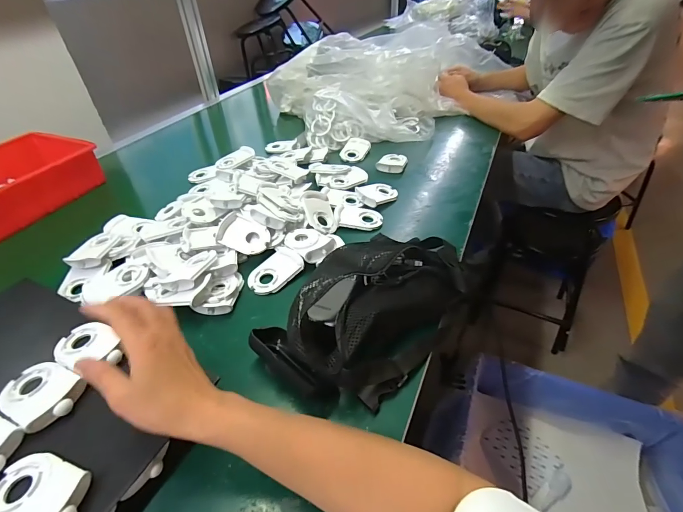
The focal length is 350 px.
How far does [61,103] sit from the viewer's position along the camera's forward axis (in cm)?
112.7

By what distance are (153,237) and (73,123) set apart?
92.2 cm

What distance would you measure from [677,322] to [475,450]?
2.061 ft

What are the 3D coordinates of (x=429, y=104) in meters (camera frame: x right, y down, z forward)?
(0.249, -0.427, 0.996)

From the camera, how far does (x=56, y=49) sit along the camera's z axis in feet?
3.581

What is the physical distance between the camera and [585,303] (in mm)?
1697

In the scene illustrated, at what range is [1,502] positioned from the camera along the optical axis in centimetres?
28.6

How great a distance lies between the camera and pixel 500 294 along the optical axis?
1.638 metres

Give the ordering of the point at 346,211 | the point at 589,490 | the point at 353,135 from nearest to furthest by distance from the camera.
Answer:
the point at 346,211
the point at 353,135
the point at 589,490

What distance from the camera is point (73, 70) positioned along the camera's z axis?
44.53 inches

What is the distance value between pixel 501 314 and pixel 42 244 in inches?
62.15

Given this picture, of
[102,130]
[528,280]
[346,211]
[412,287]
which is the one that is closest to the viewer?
[412,287]

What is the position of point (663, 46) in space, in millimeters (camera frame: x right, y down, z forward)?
(738, -481, 808)

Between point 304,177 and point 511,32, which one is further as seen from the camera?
point 511,32

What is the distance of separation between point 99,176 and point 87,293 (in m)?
0.427

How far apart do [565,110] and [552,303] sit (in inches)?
45.17

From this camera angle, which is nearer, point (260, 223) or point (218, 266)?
point (218, 266)

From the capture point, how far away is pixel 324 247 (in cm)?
53.5

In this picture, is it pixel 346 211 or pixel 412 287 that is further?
pixel 346 211

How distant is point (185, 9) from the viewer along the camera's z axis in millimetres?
1100

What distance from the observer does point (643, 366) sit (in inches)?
36.37

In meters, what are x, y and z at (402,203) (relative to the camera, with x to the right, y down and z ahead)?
(0.116, -0.100, 0.672)

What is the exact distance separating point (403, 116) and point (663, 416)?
3.535 feet
